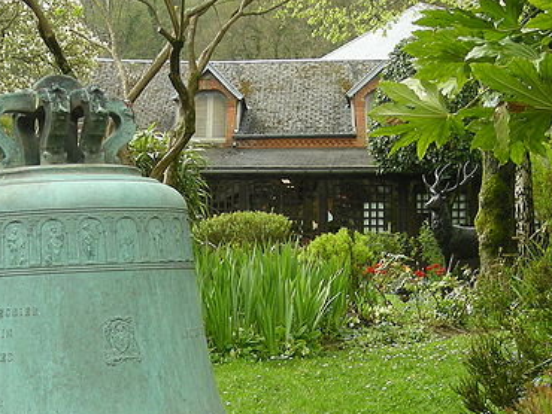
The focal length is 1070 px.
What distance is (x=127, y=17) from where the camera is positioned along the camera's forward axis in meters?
33.5

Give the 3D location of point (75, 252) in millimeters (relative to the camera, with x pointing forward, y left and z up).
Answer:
(3659, 691, -157)

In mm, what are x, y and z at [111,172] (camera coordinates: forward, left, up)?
(3896, 602, 127)

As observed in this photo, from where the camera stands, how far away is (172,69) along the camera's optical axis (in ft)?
43.6

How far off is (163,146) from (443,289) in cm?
724

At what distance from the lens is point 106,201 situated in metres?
3.68

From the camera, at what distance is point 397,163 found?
23816 millimetres

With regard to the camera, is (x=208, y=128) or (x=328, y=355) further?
(x=208, y=128)

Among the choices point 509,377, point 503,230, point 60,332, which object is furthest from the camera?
point 503,230

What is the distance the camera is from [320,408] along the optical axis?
7263 millimetres

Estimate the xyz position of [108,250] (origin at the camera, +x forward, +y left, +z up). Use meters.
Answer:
(3.70, 0.58, -0.15)

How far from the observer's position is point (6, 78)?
90.8 ft

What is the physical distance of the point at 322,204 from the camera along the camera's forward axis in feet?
91.1

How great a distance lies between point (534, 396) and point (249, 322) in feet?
19.3

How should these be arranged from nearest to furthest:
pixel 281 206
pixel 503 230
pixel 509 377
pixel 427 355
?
pixel 509 377 → pixel 427 355 → pixel 503 230 → pixel 281 206

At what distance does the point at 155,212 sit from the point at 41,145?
50cm

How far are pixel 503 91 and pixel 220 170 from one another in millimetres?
24014

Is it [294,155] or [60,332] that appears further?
[294,155]

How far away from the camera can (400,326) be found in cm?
1109

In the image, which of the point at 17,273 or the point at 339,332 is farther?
the point at 339,332

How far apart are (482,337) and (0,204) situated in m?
3.29

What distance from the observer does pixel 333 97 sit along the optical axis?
30563 millimetres

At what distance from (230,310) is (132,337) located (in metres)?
6.34
